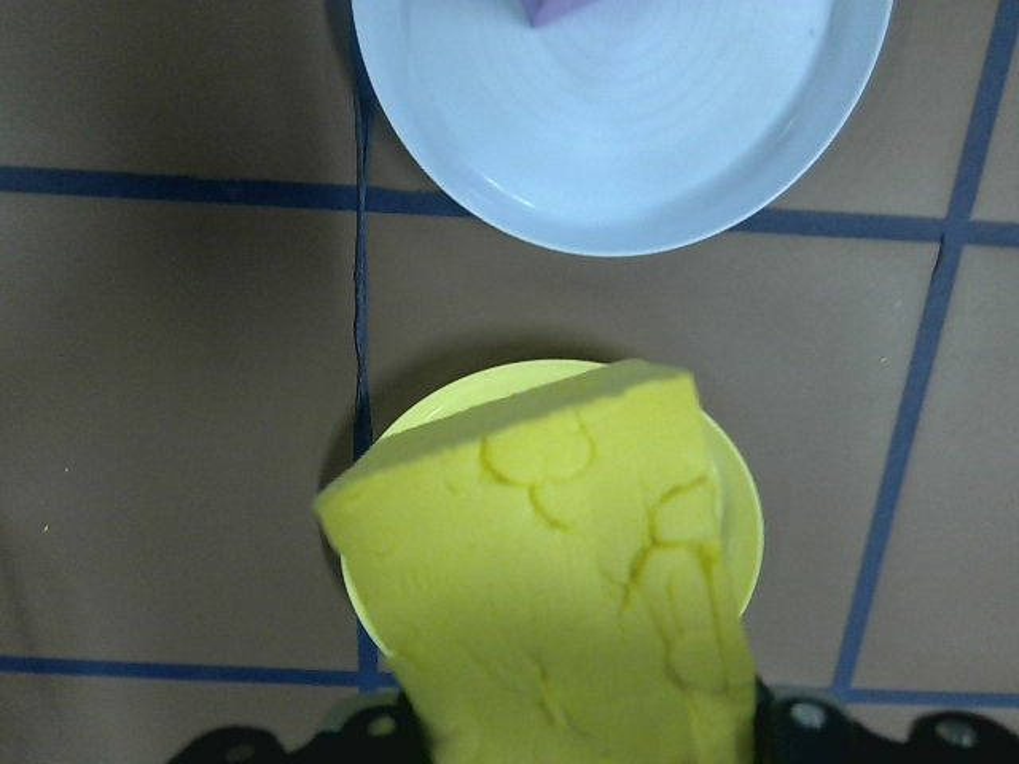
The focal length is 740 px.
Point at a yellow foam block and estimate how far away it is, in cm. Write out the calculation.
Location: (529, 540)
Edge pixels: (373, 625), (721, 554)
Apparent size = √((721 - 373)² + (625 - 554)²) = 355 px
Real size ≈ 5.6 cm
Distance from the camera = focal length · real size / apparent size = 740 · 5.6 / 355 = 11.7 cm
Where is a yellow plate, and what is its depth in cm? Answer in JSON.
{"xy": [494, 382], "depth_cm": 32.6}
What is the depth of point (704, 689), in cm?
11.8
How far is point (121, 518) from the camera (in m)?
0.356
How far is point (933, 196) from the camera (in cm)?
31.0
